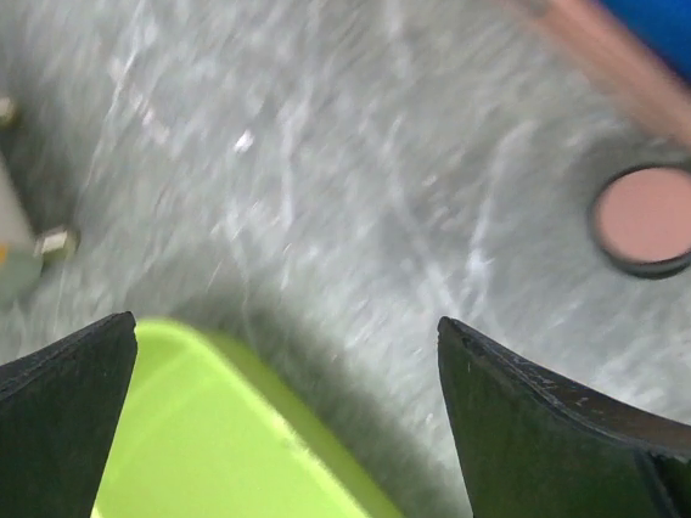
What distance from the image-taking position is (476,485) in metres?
0.118

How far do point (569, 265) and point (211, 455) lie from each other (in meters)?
0.291

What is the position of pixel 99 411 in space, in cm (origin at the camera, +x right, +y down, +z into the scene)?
(-5.8, 3.6, 11.9)

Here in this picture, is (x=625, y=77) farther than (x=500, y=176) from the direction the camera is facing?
No

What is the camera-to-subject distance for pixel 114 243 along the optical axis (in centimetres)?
41.3

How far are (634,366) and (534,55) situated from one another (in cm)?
19.4

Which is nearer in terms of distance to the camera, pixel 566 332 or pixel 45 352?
pixel 45 352

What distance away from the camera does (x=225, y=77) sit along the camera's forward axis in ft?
1.236

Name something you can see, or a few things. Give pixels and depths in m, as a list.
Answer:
- luggage wheel (655, 217): 0.265 m

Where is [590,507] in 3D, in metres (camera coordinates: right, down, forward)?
(0.033, 0.034, 0.073)

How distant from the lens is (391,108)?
1.139 ft

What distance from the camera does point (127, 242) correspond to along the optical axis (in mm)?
410

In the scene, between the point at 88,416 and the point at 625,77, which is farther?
the point at 625,77

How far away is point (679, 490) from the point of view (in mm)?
56

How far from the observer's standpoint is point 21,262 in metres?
0.353

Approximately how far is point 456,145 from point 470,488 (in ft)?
0.828

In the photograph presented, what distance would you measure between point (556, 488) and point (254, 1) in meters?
0.371

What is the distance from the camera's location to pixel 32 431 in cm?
8.9
